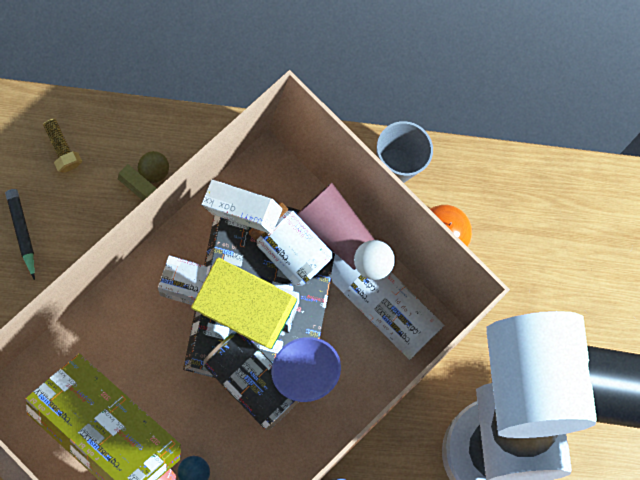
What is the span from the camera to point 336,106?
140.16 inches

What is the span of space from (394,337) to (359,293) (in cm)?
7.5

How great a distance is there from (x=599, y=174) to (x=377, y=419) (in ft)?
1.924

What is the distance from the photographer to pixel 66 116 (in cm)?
284.6

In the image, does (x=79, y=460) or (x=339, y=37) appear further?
(x=339, y=37)

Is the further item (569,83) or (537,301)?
(569,83)

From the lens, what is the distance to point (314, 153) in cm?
281.2

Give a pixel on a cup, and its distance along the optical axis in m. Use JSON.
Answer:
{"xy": [405, 149], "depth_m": 2.893}

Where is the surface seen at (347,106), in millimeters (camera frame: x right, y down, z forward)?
(47, -229, 3556)

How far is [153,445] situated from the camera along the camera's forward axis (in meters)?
2.523

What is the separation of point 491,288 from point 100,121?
0.596m

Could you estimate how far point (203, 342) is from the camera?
2.677 metres

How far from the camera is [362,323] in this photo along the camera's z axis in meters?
2.825

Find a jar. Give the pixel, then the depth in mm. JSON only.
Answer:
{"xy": [293, 247], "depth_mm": 2674}

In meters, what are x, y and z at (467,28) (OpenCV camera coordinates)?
(0.226, -0.325, 3.188)

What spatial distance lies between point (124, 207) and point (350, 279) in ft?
1.065

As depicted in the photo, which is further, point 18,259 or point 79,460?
point 18,259

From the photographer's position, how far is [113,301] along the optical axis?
9.125ft

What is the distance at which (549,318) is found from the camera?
226.0 cm
